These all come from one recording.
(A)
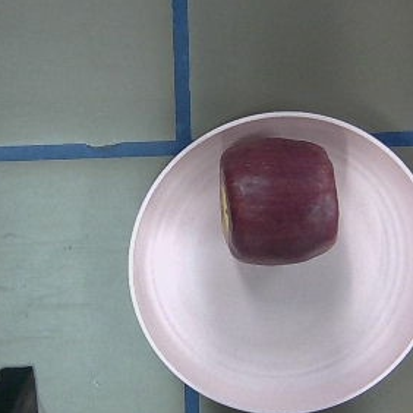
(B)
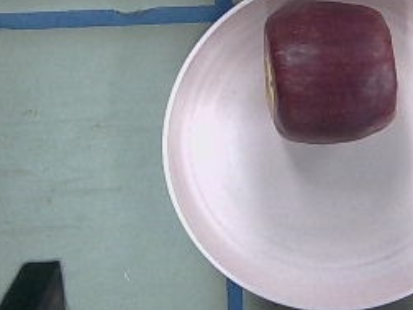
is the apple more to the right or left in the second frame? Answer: Right.
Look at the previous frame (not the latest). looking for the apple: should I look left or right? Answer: Right.
